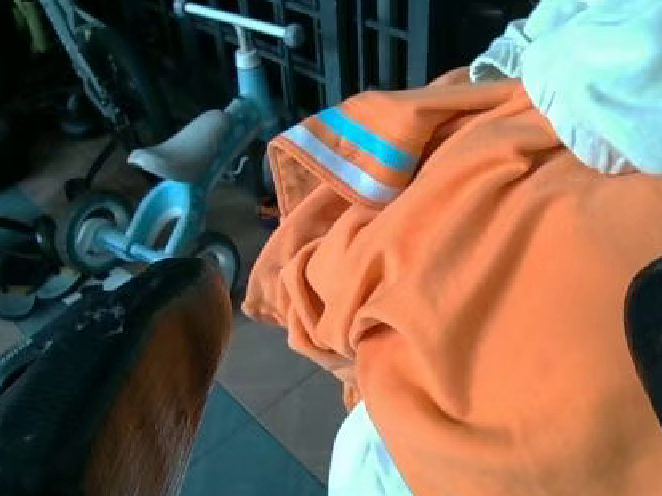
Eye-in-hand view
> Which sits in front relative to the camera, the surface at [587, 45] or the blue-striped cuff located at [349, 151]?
The surface at [587, 45]
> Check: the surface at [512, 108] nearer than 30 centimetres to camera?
Yes
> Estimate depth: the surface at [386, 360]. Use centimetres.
22.2 centimetres
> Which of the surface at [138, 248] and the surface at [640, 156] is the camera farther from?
The surface at [138, 248]
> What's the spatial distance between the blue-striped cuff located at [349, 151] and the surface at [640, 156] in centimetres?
12.5 centimetres
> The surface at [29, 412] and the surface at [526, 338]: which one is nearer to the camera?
The surface at [29, 412]
